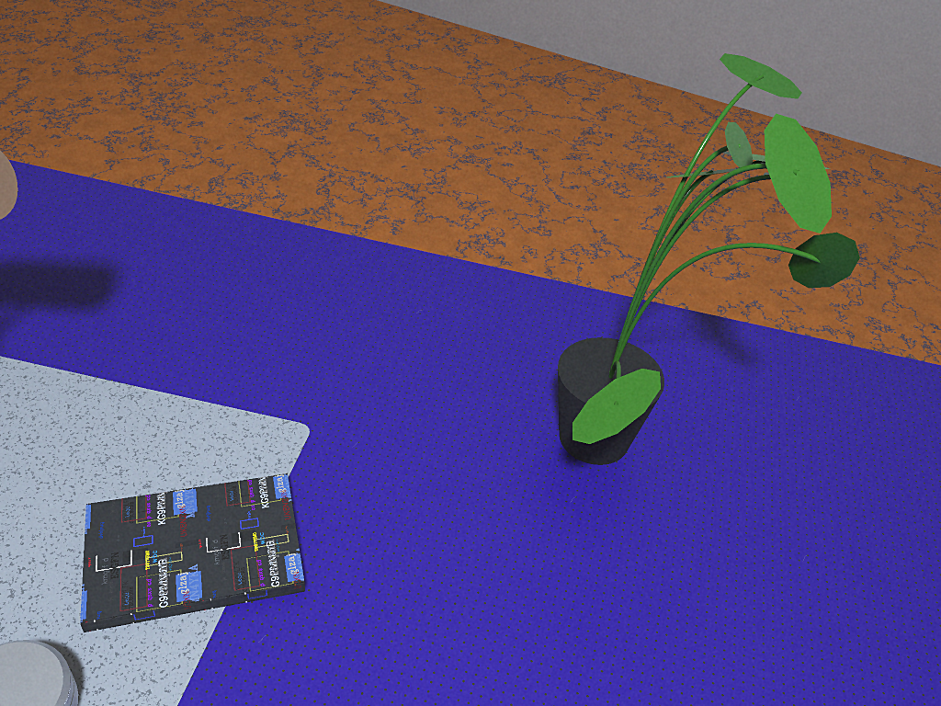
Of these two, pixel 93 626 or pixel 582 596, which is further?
pixel 582 596

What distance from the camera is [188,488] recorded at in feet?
2.585

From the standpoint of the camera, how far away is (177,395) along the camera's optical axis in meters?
0.889

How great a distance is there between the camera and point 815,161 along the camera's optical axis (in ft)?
2.010

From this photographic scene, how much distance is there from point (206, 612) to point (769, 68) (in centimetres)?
65.9

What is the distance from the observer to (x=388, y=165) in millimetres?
2854

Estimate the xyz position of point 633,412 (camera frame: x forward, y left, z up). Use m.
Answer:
(0.703, -0.131, -0.047)

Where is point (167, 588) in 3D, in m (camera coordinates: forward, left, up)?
(0.712, 0.246, -0.191)

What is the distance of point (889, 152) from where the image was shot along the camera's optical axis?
10.583ft

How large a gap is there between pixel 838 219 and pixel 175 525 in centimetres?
260.9

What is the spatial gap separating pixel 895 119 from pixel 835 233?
2944mm

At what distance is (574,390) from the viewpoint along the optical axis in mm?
812

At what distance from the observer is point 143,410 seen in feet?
2.855

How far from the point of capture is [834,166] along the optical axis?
310.7cm

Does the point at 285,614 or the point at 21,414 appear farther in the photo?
the point at 21,414

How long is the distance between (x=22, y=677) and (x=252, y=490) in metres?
0.233

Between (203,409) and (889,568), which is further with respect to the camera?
(203,409)
